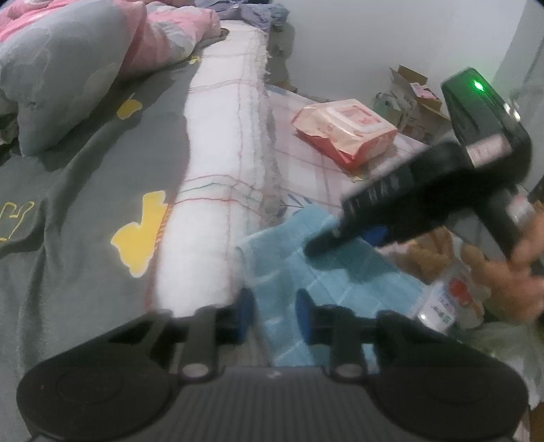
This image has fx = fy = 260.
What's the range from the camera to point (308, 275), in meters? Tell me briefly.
Point (308, 275) sits 0.201 m from the camera.

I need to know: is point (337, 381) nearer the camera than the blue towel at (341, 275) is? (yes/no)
yes

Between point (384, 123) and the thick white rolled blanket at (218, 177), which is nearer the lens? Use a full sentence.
Weighing the thick white rolled blanket at (218, 177) against point (384, 123) for camera distance, the nearer is the thick white rolled blanket at (218, 177).

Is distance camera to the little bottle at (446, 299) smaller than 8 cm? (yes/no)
no

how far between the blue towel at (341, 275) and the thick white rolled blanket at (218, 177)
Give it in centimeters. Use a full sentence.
The straight-line distance between the blue towel at (341, 275) and the thick white rolled blanket at (218, 177) is 12.3 cm.

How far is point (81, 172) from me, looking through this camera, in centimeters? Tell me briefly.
The camera sees point (81, 172) at a depth of 18.5 cm.

